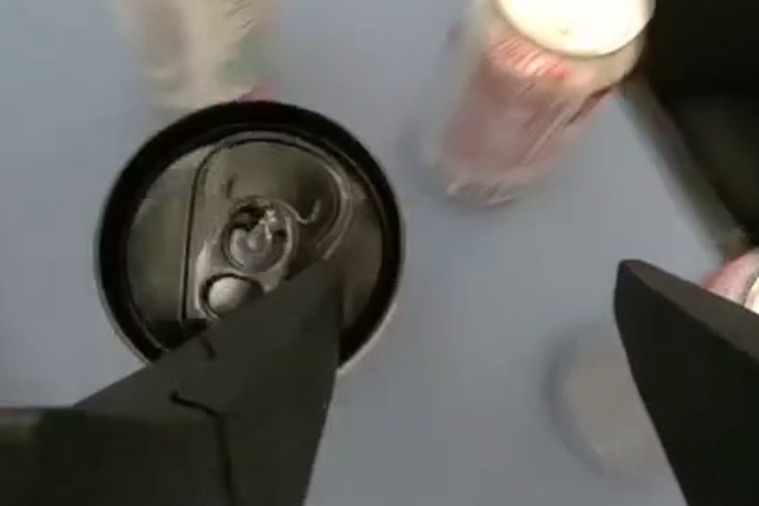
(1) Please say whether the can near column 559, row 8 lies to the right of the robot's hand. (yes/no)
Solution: Yes.
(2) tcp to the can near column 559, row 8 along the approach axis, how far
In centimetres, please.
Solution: 11.2cm.
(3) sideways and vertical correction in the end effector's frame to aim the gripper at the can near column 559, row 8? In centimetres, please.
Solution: 3.5cm right; 4.0cm up.
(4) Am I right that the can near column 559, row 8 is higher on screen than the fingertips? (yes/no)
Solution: Yes.
